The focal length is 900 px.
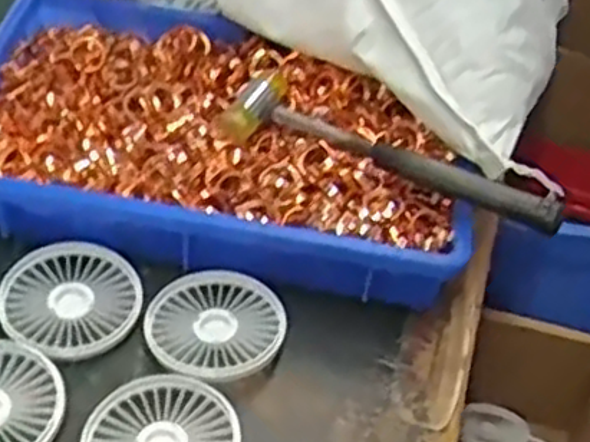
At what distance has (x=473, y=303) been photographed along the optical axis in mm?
626

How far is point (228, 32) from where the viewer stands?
2.375 ft

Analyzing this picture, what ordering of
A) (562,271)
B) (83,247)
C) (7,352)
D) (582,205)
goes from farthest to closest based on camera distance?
(582,205) → (562,271) → (83,247) → (7,352)

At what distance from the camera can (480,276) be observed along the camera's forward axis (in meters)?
0.645

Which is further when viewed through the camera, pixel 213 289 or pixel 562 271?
pixel 562 271

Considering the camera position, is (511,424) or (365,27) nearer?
(365,27)

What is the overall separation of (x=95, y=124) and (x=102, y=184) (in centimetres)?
6.4

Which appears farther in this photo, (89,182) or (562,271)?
(562,271)

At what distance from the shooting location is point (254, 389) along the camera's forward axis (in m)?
0.551

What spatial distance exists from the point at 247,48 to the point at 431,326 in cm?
27.0

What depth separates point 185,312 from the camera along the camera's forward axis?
581 mm

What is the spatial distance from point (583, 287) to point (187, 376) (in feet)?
1.784

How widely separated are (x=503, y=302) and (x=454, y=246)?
1.352 ft

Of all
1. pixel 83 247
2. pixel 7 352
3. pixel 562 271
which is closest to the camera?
pixel 7 352

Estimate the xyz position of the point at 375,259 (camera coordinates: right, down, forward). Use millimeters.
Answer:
(52, 24, 575)

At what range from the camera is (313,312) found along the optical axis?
1.984 feet

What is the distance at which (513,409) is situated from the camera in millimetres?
1007

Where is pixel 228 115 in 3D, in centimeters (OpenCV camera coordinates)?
(-4.6, -7.4, 63.5)

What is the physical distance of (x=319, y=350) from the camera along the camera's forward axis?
1.934 feet

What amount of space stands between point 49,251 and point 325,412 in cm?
21.2

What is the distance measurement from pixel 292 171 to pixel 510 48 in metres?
0.174

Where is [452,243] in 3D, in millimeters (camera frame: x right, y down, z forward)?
(103, 15, 588)

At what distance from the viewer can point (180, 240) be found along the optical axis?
584 mm
